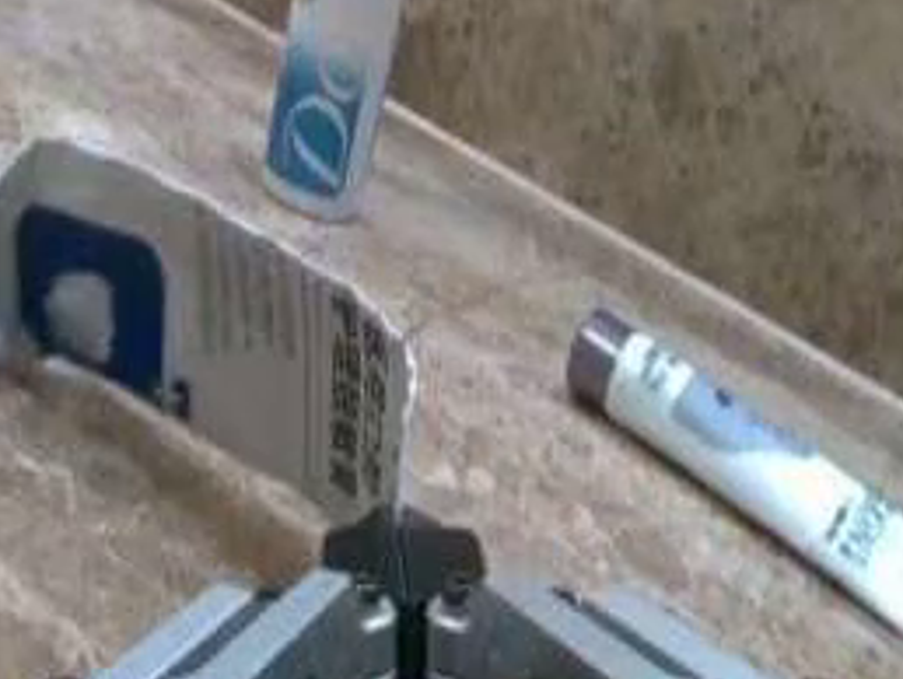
Input: To grasp the blue label located at <316, 96>, what opening width is needed?
Output: 1.2 inches
Input: Could you estimate how far the white tube located at <845, 530> is from the camera?
Output: 11.9 inches
Input: Roughly how far is the white tube located at <845, 530> from the blue label located at <316, 96> in the actual scene?
Output: 7.7 inches
Input: So how far away from us is the blue label located at <316, 96> in this picture?
Output: 15.8 inches
